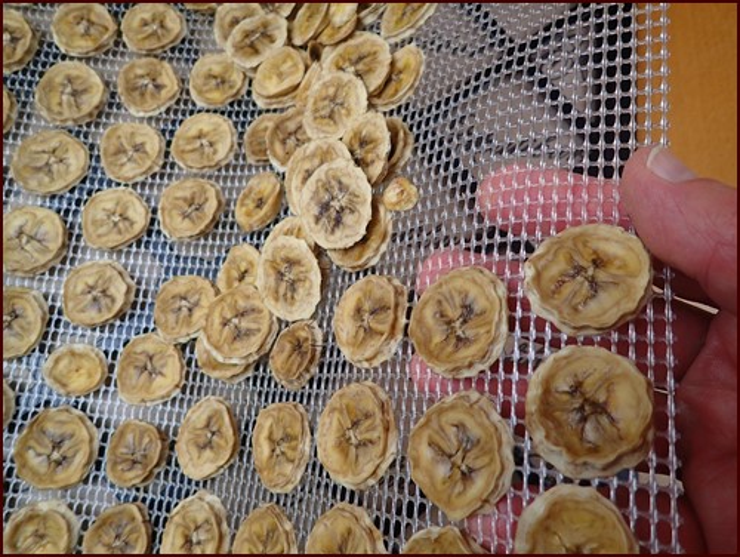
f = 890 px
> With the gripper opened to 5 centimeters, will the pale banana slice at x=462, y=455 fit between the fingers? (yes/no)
yes
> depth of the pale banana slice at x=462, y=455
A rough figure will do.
~7 inches
